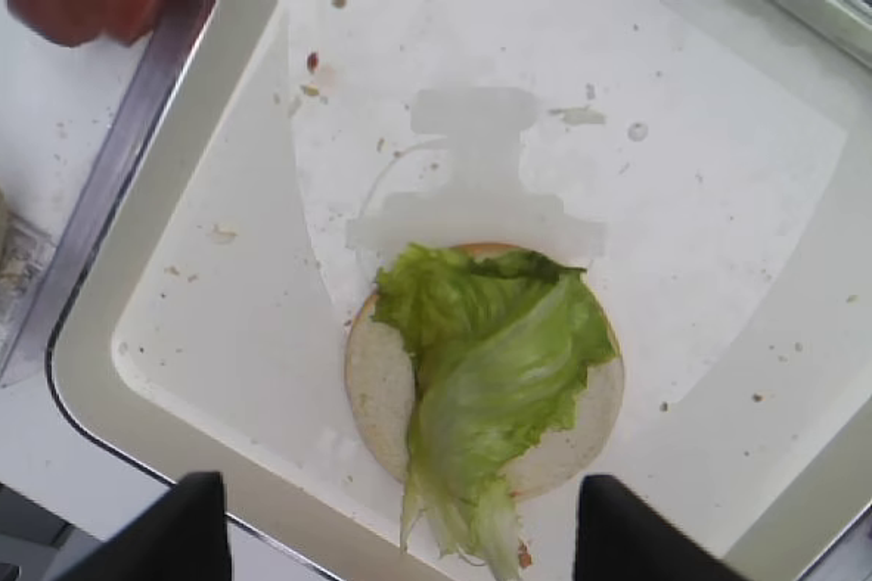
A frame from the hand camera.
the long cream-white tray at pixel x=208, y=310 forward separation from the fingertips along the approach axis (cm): 14.4
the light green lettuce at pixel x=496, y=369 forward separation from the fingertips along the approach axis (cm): 9.5
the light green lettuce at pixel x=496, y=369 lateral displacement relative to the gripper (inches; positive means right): +1.1
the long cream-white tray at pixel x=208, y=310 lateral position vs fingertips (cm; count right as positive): -6.9
